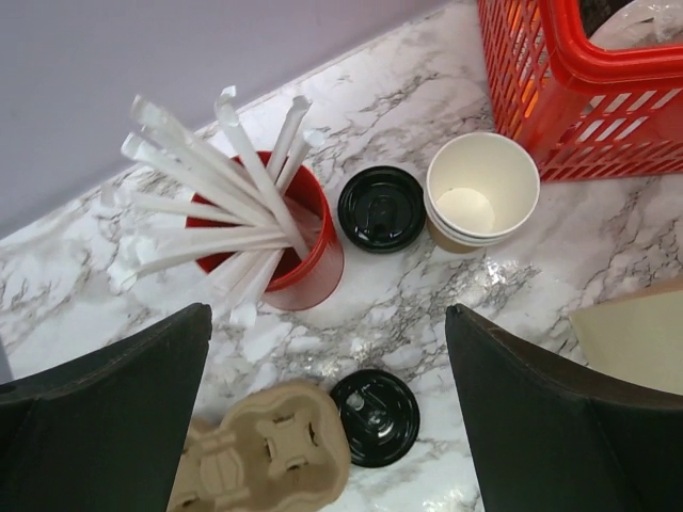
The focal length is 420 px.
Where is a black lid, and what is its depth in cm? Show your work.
Position in the image: (376, 402)
Edge pixels: (365, 370), (393, 462)
Apparent size = √((393 - 365)² + (462 - 370)²) = 96 px
Real size ≈ 8.7 cm
Distance from the camera = focal length × real size / apparent size = 420 × 8.7 / 96 = 38.1 cm
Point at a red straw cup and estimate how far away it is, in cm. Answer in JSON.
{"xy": [300, 285], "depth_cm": 33.1}
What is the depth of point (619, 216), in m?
0.435
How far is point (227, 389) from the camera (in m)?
0.431
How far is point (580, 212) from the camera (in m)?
0.439
